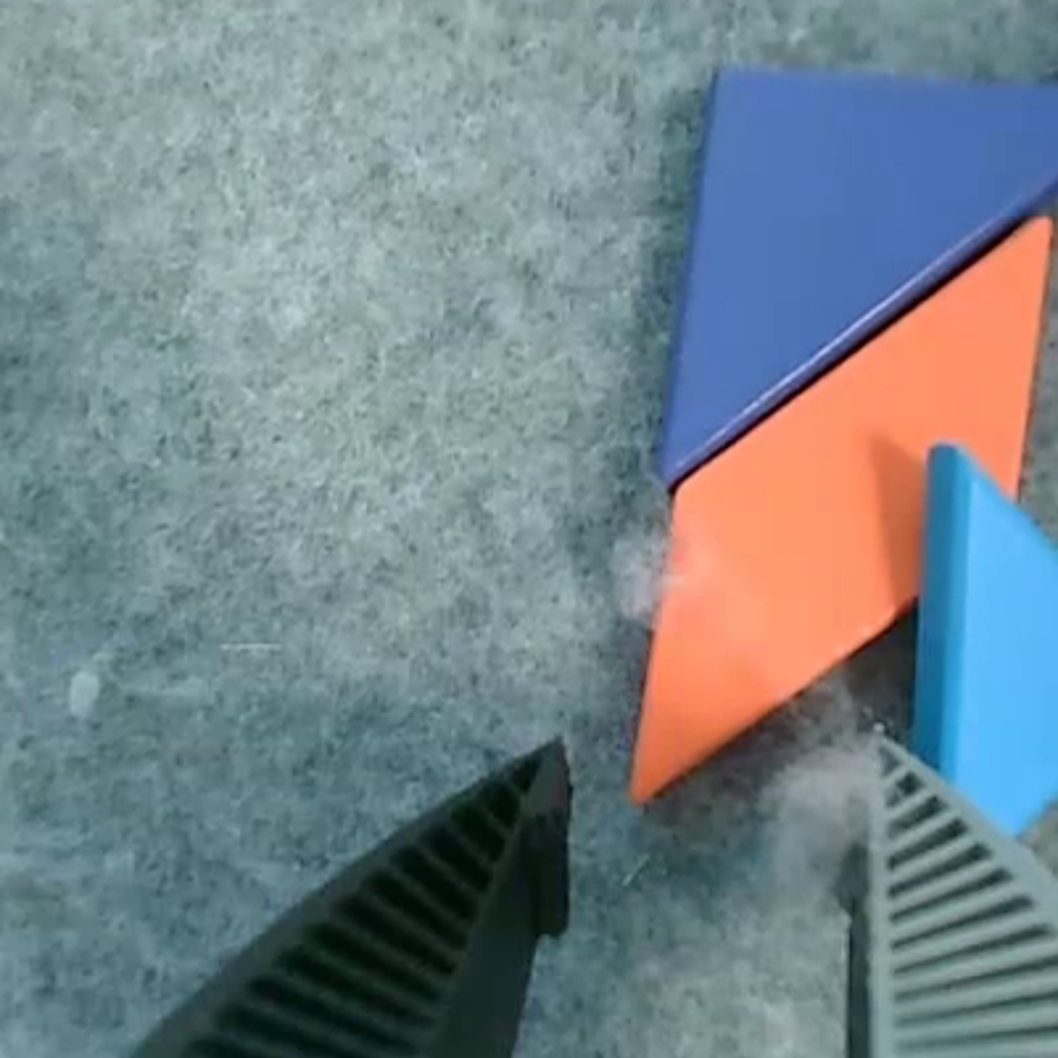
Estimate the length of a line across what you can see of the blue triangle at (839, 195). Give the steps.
Physical size ≈ 3.2 cm
Edge pixels: (747, 72), (916, 298)
Size in pixels = √((916 - 747)² + (298 - 72)²) = 282 px
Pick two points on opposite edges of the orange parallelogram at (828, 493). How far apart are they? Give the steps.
Physical size ≈ 2.4 cm
Edge pixels: (772, 418), (911, 603)
Size in pixels = √((911 - 772)² + (603 - 418)²) = 231 px
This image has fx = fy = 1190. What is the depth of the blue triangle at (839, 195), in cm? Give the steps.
Distance from the camera = focal length × physical size / size in pixels = 1190 × 3.2 / 282 = 13.5 cm
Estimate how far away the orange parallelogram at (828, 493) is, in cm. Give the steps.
Distance from the camera = focal length × physical size / size in pixels = 1190 × 2.4 / 231 = 12.4 cm
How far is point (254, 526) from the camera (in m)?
0.147
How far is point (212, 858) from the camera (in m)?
0.144
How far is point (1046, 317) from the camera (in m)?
0.132
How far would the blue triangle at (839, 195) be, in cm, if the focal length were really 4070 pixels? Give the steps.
Distance from the camera = focal length × physical size / size in pixels = 4070 × 3.2 / 282 = 46.2 cm
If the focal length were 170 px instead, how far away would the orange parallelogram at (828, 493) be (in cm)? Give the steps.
Distance from the camera = focal length × physical size / size in pixels = 170 × 2.4 / 231 = 1.8 cm
